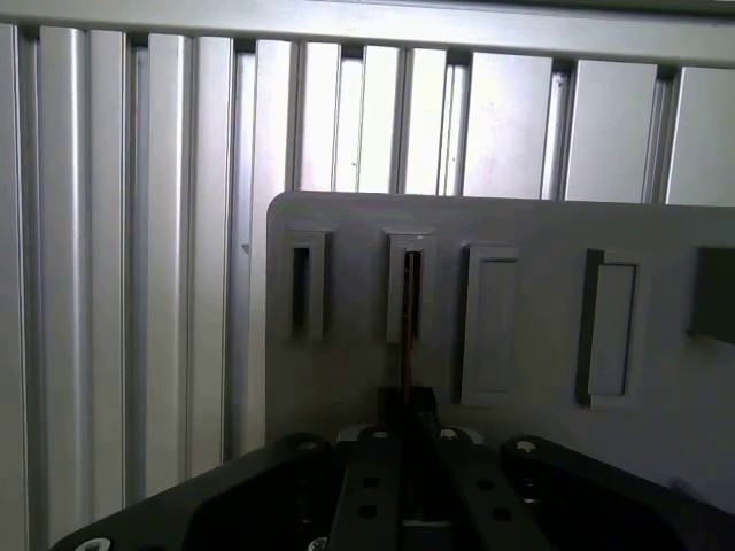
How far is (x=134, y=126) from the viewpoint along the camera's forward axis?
0.558 feet

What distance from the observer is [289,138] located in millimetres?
169

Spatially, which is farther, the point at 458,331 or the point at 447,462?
the point at 458,331

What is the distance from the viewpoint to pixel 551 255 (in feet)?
0.54

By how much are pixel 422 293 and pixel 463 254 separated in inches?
0.97

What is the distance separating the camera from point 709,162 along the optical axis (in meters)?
0.17

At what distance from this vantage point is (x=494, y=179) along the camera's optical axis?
17.0cm

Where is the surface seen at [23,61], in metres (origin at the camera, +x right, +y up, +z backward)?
(-0.128, 0.082, -0.167)

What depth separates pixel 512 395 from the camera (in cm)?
17.1

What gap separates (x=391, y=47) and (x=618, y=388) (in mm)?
150

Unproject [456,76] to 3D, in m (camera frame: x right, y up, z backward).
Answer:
(0.033, 0.076, -0.169)

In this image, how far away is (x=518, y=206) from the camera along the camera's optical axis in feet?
0.54

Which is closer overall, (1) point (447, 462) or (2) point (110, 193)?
(1) point (447, 462)

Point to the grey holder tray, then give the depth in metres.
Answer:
(540, 219), 0.164 metres

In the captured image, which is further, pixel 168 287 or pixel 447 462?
pixel 168 287

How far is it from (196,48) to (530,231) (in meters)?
0.14

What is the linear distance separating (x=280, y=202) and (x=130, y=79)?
75 millimetres

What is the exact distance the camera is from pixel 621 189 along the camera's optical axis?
0.560 feet
